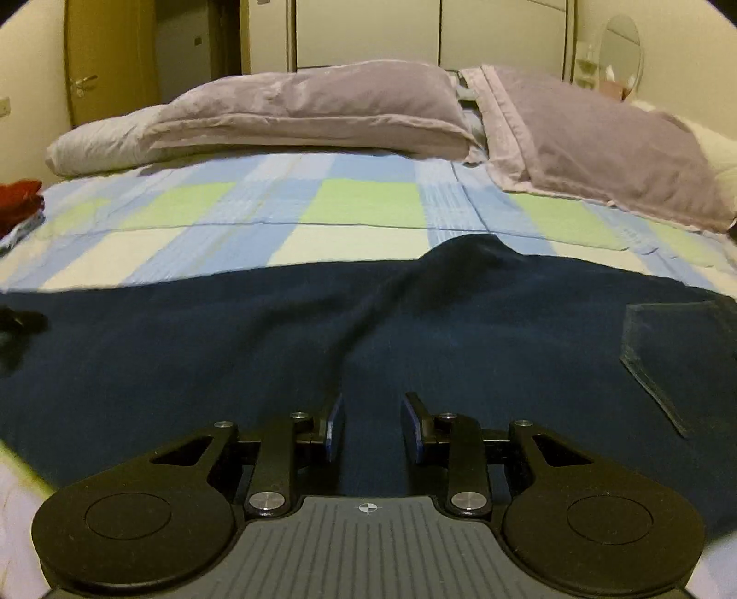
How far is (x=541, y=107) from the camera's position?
21.41 inches

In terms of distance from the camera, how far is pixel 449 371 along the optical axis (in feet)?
0.525

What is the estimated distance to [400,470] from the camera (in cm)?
12.2

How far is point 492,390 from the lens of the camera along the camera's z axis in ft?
0.498

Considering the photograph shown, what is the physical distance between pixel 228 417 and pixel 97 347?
0.401 ft

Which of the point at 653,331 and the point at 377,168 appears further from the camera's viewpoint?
the point at 377,168

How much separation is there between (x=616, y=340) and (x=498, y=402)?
0.101m

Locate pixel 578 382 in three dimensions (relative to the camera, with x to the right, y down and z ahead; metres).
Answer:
(0.110, 0.034, 0.154)

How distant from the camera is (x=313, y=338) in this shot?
0.575 ft

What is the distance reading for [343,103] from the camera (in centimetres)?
56.3

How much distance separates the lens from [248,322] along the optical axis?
0.605ft

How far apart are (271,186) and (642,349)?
488mm

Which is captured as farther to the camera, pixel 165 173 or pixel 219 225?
pixel 165 173

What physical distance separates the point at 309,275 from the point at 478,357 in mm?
116

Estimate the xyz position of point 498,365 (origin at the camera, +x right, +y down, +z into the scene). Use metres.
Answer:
(0.065, 0.024, 0.163)

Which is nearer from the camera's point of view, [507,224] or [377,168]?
[507,224]

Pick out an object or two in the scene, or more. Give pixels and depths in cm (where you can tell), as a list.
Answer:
- bed sheet (368,202): 41.4 cm
- back pocket (681,341)

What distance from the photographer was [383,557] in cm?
4.2
